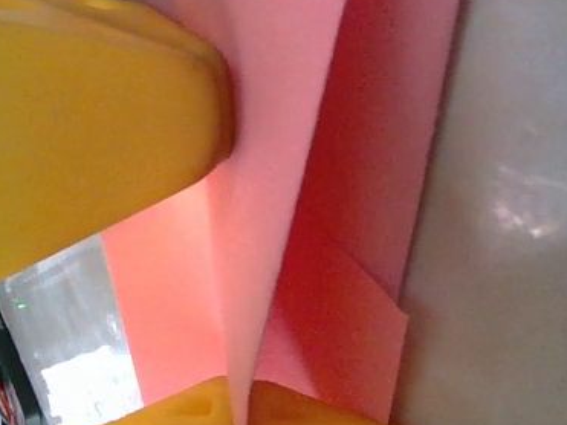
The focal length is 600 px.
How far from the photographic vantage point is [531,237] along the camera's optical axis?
0.175ft

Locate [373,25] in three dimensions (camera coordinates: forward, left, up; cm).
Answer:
(6.0, -0.9, 1.9)

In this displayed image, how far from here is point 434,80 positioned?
2.24 inches

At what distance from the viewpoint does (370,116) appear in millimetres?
64

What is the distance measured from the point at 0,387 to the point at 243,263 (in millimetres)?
417

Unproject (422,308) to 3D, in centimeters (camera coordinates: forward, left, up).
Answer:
(6.7, -1.5, -1.0)

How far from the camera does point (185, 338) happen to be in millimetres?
119

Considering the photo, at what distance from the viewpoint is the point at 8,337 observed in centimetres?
41.2

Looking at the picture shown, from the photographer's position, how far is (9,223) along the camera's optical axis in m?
0.062

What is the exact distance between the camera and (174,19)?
89 mm

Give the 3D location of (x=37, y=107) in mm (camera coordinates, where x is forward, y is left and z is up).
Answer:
(60, 25, 11)

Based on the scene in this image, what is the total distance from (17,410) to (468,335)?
0.394 metres

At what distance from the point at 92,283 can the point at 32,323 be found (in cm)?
14.5

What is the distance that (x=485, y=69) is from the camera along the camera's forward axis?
0.052 m

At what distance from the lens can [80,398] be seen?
0.245 metres

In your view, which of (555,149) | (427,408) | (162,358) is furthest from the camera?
(162,358)

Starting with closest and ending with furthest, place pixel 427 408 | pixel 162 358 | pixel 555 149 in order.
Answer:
pixel 555 149 < pixel 427 408 < pixel 162 358

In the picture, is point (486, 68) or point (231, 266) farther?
point (231, 266)

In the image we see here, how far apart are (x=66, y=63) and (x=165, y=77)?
1.1 centimetres

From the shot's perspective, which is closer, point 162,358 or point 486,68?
point 486,68

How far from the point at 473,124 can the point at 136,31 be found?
0.047 meters

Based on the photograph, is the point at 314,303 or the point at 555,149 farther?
the point at 314,303
